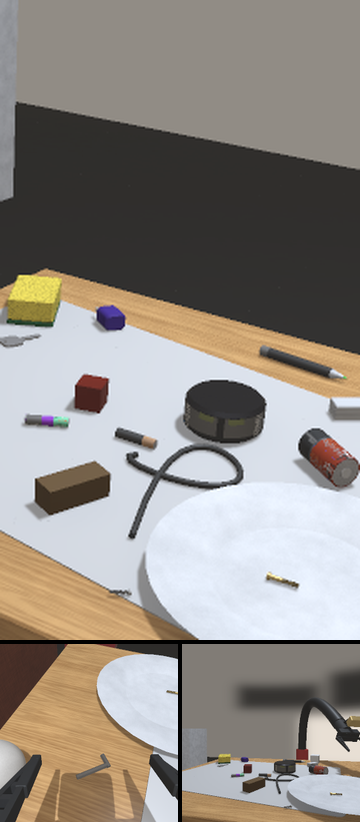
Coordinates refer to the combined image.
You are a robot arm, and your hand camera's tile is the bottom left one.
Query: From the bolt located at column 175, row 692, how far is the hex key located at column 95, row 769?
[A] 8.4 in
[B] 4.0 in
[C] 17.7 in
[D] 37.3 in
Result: A
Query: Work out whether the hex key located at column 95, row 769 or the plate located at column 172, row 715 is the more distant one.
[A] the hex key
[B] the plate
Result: B
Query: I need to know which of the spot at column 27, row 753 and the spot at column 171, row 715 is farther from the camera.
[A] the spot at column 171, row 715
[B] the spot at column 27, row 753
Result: A
